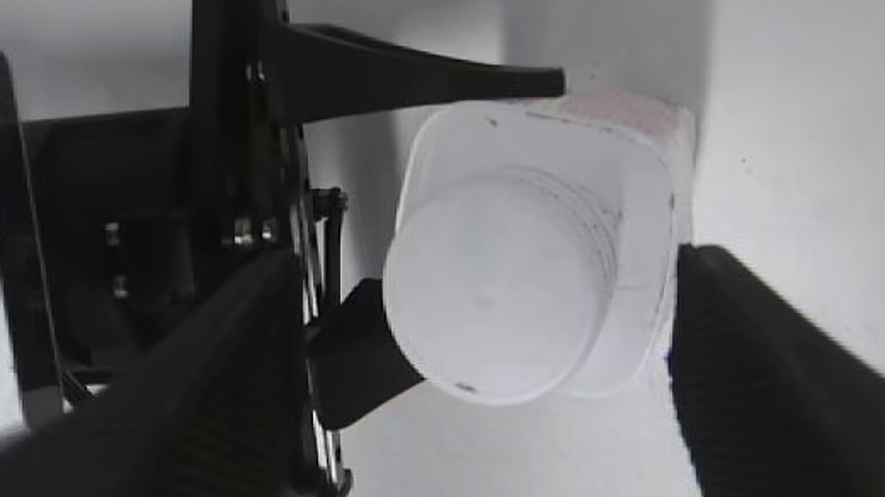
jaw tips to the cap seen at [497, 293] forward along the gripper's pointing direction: 0.7 in
